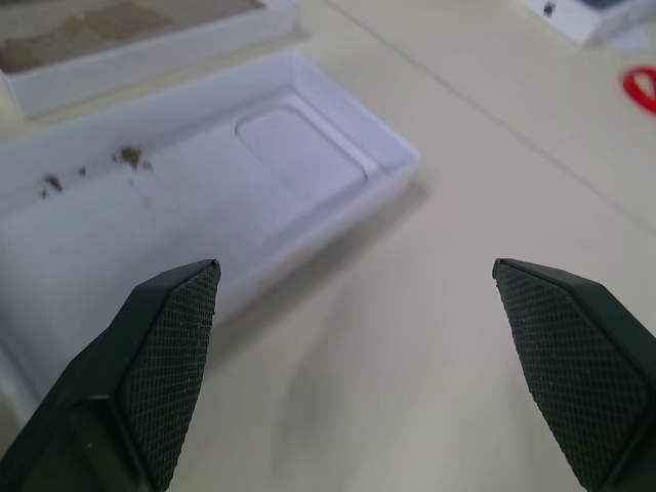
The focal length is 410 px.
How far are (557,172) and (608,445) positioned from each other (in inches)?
10.20

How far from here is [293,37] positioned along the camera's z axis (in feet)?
0.971

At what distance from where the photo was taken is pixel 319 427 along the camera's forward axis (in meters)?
0.146

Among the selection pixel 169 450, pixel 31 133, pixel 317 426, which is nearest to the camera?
pixel 169 450

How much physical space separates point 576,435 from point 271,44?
0.288m

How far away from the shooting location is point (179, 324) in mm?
75

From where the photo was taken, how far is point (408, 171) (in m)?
0.213

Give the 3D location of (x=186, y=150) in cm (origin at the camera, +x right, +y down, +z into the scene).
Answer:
(-7.1, -5.0, 21.1)

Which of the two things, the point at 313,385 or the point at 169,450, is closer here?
the point at 169,450

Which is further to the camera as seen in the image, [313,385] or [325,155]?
[325,155]

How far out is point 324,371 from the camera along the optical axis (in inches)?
6.28

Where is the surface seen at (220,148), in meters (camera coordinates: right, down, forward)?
(-0.055, -0.053, 0.218)

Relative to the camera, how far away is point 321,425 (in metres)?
0.147

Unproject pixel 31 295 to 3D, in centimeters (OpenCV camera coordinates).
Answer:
(-11.1, 1.9, 15.2)

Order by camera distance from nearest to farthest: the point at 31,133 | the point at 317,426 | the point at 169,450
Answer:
the point at 169,450 → the point at 317,426 → the point at 31,133

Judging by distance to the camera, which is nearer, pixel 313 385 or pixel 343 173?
pixel 313 385

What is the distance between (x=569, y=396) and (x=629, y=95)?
41.9 cm

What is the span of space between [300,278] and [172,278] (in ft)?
0.335

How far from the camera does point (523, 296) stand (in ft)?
0.291

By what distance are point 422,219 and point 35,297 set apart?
18.0 centimetres

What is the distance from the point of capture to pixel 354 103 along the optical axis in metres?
0.247

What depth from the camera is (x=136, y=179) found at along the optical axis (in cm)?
19.3

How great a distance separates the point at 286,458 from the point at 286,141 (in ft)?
0.534
